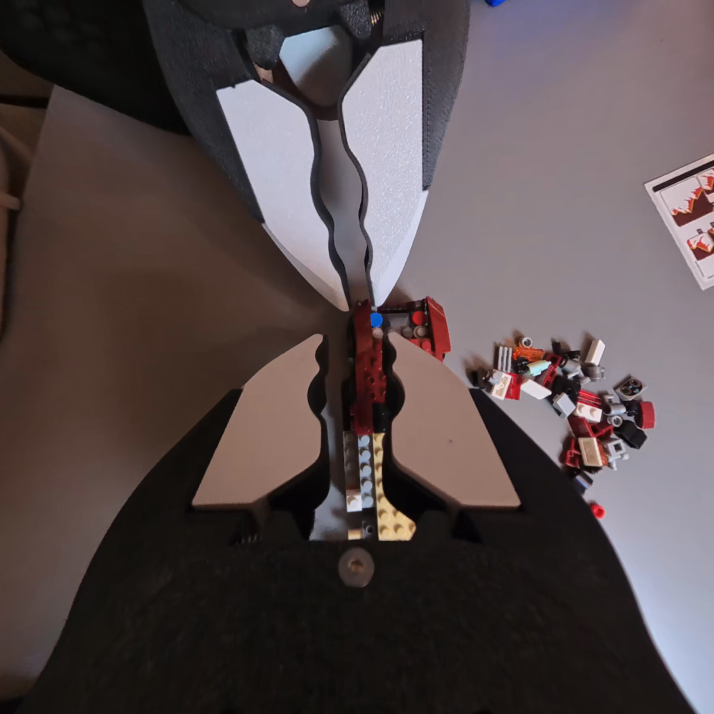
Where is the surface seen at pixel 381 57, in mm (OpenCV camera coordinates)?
(7, -91, 91)

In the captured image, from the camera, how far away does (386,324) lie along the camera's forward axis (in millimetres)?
160

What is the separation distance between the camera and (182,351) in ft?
0.594

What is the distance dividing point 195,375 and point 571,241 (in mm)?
260

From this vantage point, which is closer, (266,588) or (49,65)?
(266,588)

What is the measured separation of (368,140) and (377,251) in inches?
1.52

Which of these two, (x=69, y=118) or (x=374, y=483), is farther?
(x=69, y=118)

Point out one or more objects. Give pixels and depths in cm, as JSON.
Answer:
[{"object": "printed sheet", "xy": [691, 216], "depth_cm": 21.1}]

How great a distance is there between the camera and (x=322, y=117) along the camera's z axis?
16.9 cm

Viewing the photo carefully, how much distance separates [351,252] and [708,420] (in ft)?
0.847

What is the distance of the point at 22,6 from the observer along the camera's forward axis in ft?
0.586

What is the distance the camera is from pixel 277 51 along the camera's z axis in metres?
0.095

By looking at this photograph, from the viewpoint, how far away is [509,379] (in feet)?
0.609

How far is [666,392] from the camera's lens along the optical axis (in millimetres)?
196

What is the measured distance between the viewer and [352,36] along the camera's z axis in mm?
90

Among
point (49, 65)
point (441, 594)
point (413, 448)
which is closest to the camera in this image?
point (441, 594)

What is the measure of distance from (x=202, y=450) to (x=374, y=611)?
5.3 centimetres

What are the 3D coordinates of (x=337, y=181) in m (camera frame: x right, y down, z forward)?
(-0.013, -0.116, 0.198)
